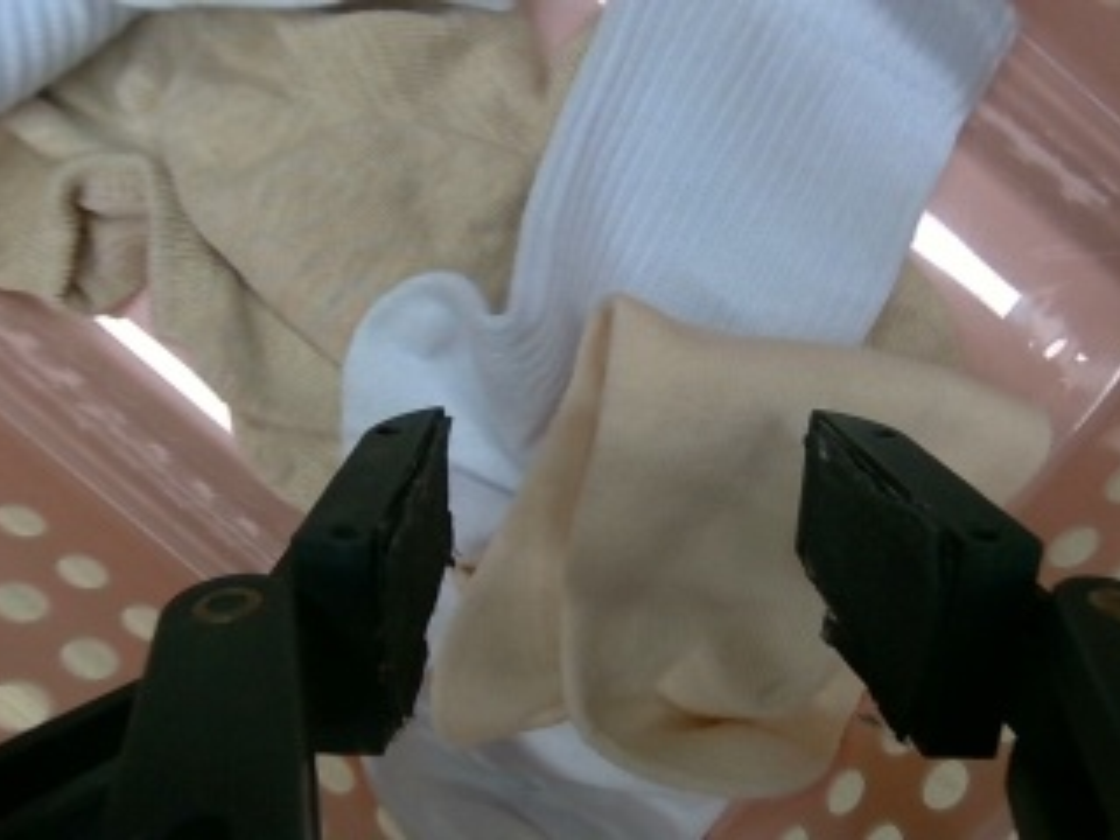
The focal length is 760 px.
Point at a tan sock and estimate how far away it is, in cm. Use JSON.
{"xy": [183, 194], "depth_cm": 13.3}
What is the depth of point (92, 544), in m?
0.147
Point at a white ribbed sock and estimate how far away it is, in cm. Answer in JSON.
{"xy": [764, 166], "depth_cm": 13.7}
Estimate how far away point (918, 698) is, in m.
0.071
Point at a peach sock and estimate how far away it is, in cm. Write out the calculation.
Position in the image: (659, 540)
Endpoints: (635, 773), (839, 347)
Size in the image = sqrt((839 - 635)^2 + (773 - 347)^2) = 472 px
True size: about 7.4 cm
Depth = focal length * true size / size in the image = 760 * 7.4 / 472 = 11.9 cm
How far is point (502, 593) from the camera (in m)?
0.121
